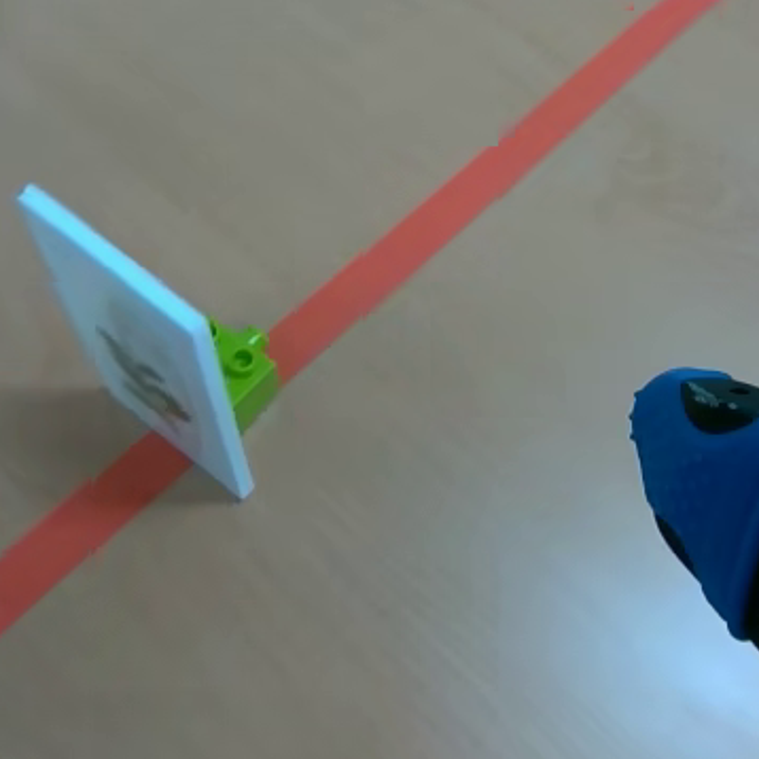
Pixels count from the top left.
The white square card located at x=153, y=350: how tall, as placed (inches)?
3.8
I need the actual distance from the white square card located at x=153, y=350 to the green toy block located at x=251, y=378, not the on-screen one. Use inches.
2.3
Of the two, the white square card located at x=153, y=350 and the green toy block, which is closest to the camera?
white square card
